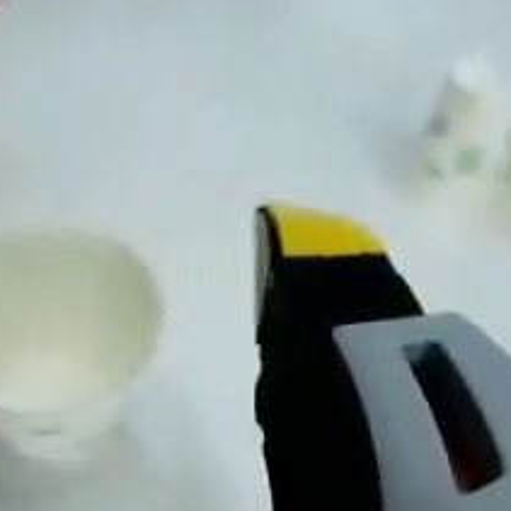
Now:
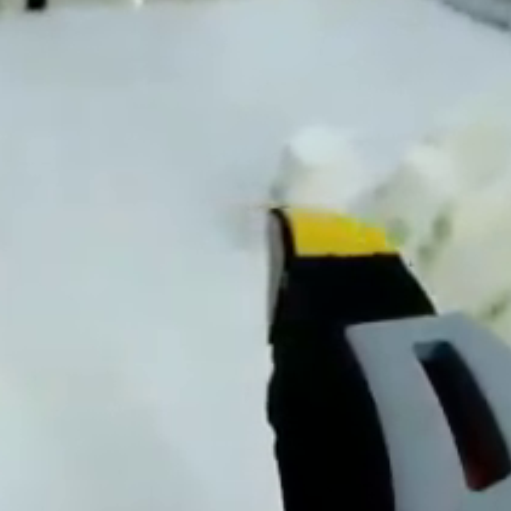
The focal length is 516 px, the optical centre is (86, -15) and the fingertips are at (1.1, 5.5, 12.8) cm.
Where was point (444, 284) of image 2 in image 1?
out of view
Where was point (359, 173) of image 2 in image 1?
[509, 105]
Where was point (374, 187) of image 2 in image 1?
out of view
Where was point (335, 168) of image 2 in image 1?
[493, 98]
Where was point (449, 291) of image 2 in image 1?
out of view
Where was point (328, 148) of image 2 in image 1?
[485, 77]
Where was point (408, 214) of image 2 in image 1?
out of view
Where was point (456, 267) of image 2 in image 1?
out of view
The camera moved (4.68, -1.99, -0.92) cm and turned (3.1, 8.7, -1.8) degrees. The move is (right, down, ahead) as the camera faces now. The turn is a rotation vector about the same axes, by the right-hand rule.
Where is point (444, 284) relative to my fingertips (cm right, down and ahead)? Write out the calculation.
Same point in image 1: out of view, so can't triangulate
Depth by eye ≈ 18.3 cm
Right of the camera ≈ 18.4 cm
Down from the camera ≈ 15.4 cm
Offset = (right, down, depth) - fingertips = (18.4, 15.4, 18.3) - (1.1, 5.5, 12.8) = (17.3, 9.9, 5.5) cm
Between the fingers? no
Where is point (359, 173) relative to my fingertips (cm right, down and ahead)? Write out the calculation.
Same point in image 1: (509, 105)
Lens distortion: too large to triangulate
Depth by eye ≈ 24.5 cm
Right of the camera ≈ 15.2 cm
Down from the camera ≈ 10.5 cm
Offset = (right, down, depth) - fingertips = (15.2, 10.5, 24.5) - (1.1, 5.5, 12.8) = (14.1, 5.0, 11.7) cm
Between the fingers? no
